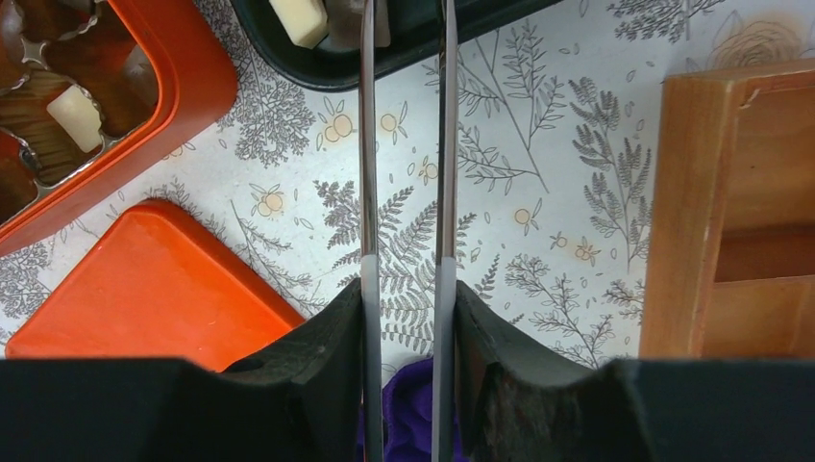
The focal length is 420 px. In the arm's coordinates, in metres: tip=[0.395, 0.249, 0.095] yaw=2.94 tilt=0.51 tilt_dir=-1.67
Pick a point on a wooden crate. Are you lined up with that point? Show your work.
Wooden crate: at (731, 260)
Spot straight below the gripper: (419, 211)
Offset right in the picture: about 0.153 m
Offset up in the picture: about -0.014 m
Picture right, in the arm's axes = (cos(yaw), sin(yaw)) = (cos(2.94), sin(2.94)) = (-0.980, 0.200)
Picture up, in the arm's axes = (-sin(yaw), cos(yaw)) = (-0.200, -0.980)
Move = offset right * picture right + offset up * picture up = 0.153 * (-0.980, 0.200) + (-0.014) * (-0.200, -0.980) = (-0.147, 0.044) m
Target = tip + move = (0.395, 0.249) + (-0.147, 0.044) = (0.248, 0.293) m
Distance to move = sqrt((-0.147)^2 + 0.044^2) = 0.153 m
Lined up (within 0.02 m)? 0.153 >= 0.02, so no
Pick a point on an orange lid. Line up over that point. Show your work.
Orange lid: at (160, 297)
Spot straight below the gripper: (419, 211)
Offset right in the picture: about -0.162 m
Offset up in the picture: about -0.056 m
Picture right, in the arm's axes = (cos(yaw), sin(yaw)) = (cos(2.94), sin(2.94)) = (-0.980, 0.200)
Picture up, in the arm's axes = (-sin(yaw), cos(yaw)) = (-0.200, -0.980)
Move = offset right * picture right + offset up * picture up = -0.162 * (-0.980, 0.200) + (-0.056) * (-0.200, -0.980) = (0.170, 0.022) m
Target = tip + move = (0.395, 0.249) + (0.170, 0.022) = (0.565, 0.271) m
Distance to move = sqrt(0.170^2 + 0.022^2) = 0.171 m
Already lined up (within 0.02 m)? 0.171 >= 0.02, so no
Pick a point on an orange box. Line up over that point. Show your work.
Orange box: at (165, 23)
Spot straight below the gripper: (419, 211)
Offset right in the picture: about -0.103 m
Offset up in the picture: about 0.092 m
Picture right, in the arm's axes = (cos(yaw), sin(yaw)) = (cos(2.94), sin(2.94)) = (-0.980, 0.200)
Picture up, in the arm's axes = (-sin(yaw), cos(yaw)) = (-0.200, -0.980)
Move = offset right * picture right + offset up * picture up = -0.103 * (-0.980, 0.200) + 0.092 * (-0.200, -0.980) = (0.083, -0.111) m
Target = tip + move = (0.395, 0.249) + (0.083, -0.111) = (0.478, 0.138) m
Distance to move = sqrt(0.083^2 + (-0.111)^2) = 0.139 m
Already lined up (within 0.02 m)? 0.139 >= 0.02, so no
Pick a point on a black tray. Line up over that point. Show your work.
Black tray: at (321, 67)
Spot straight below the gripper: (419, 211)
Offset right in the picture: about -0.044 m
Offset up in the picture: about 0.075 m
Picture right, in the arm's axes = (cos(yaw), sin(yaw)) = (cos(2.94), sin(2.94)) = (-0.980, 0.200)
Picture up, in the arm's axes = (-sin(yaw), cos(yaw)) = (-0.200, -0.980)
Move = offset right * picture right + offset up * picture up = -0.044 * (-0.980, 0.200) + 0.075 * (-0.200, -0.980) = (0.028, -0.082) m
Target = tip + move = (0.395, 0.249) + (0.028, -0.082) = (0.423, 0.167) m
Distance to move = sqrt(0.028^2 + (-0.082)^2) = 0.087 m
Already lined up (within 0.02 m)? 0.087 >= 0.02, so no
